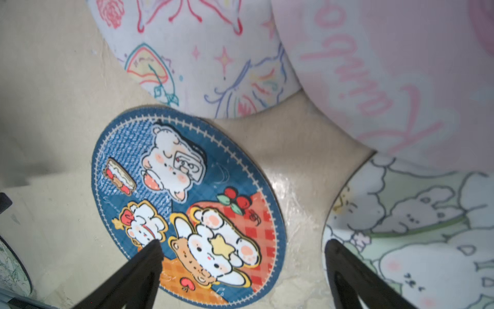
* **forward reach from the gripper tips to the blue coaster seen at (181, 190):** 47 mm
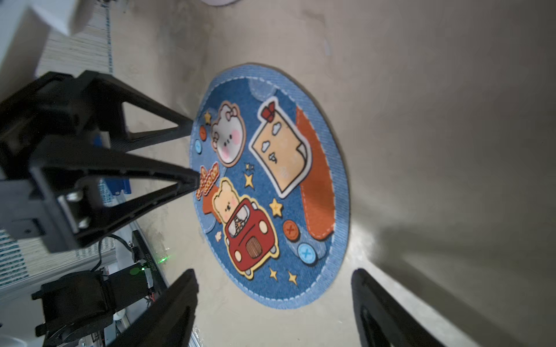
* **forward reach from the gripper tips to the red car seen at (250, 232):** 70 mm
